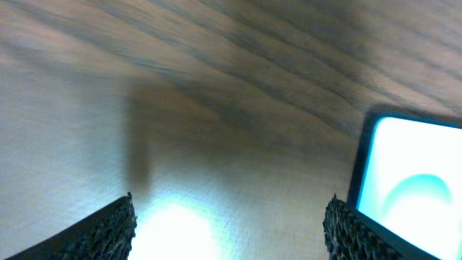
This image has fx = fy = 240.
Query: What's the forward offset of the phone at (405, 192) from the fingertips along the tool axis? Report lengths in millimeters.
Result: 34
Query: From the jaws, how far left or right is the phone at (405, 192)? Report lengths in millimeters. Positive means left.
Result: -100
